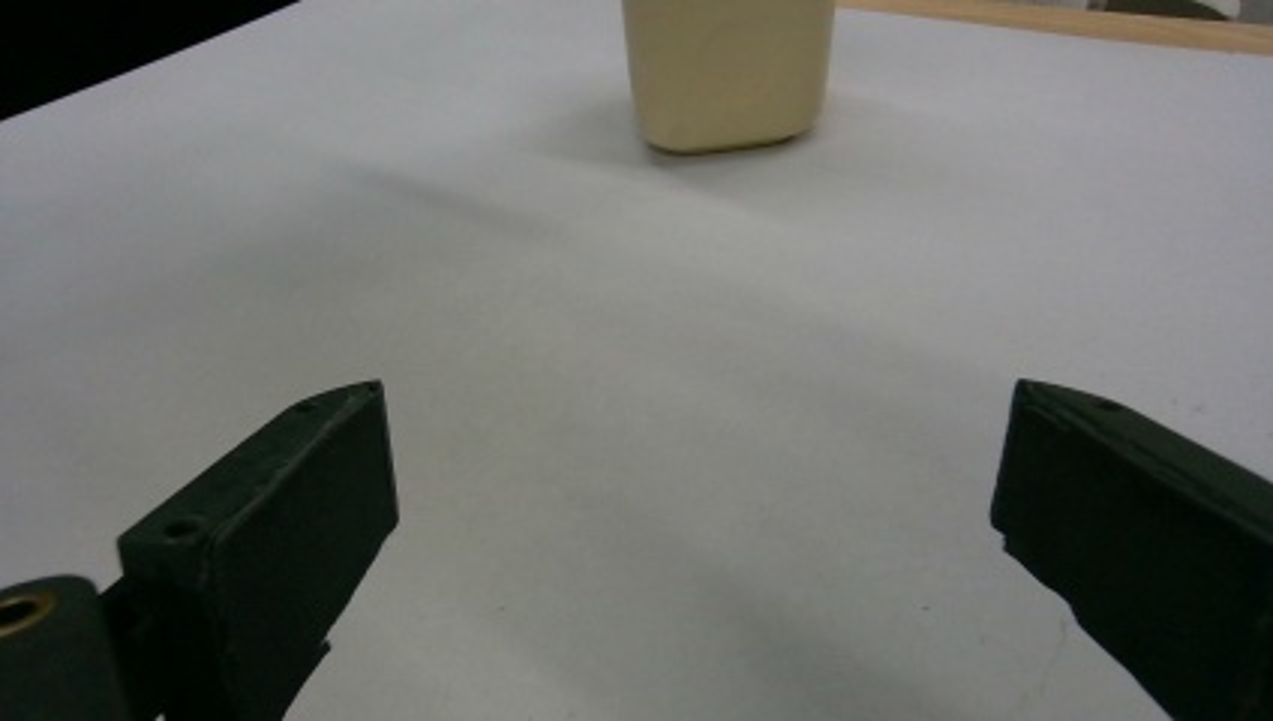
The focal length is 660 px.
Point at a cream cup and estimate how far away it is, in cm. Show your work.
Position in the image: (731, 67)
Edges: (631, 76), (827, 76)
Span in the image = 827 - 631 = 196 px
Actual span ≈ 7.9 cm
Depth = focal length * actual span / span in the image = 660 * 7.9 / 196 = 26.6 cm
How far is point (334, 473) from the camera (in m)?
0.078
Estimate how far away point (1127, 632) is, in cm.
7.4
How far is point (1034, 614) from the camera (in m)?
0.141
